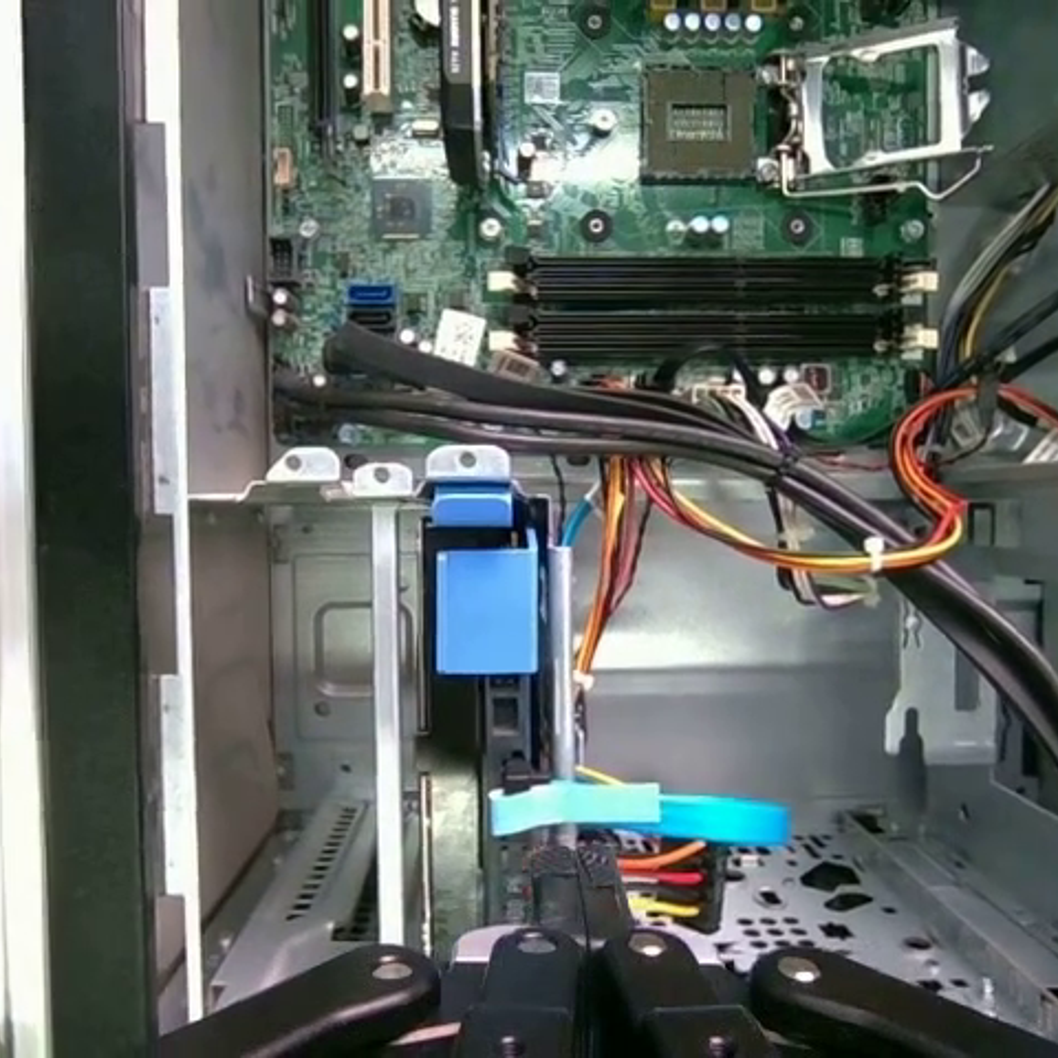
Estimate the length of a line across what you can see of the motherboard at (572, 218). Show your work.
Physical size ≈ 24.4 cm
Opposite edges: (270, 216), (929, 221)
Size in the image = sqrt((929 - 270)^2 + (221 - 216)^2) = 659 px
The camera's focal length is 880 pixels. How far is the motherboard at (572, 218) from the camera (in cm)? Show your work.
Depth = focal length * physical size / size in the image = 880 * 24.4 / 659 = 32.6 cm
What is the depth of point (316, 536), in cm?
33.5
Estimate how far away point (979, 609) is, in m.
0.233
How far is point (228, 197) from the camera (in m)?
0.277
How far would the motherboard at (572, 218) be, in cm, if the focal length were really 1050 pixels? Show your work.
Depth = focal length * physical size / size in the image = 1050 * 24.4 / 659 = 38.9 cm
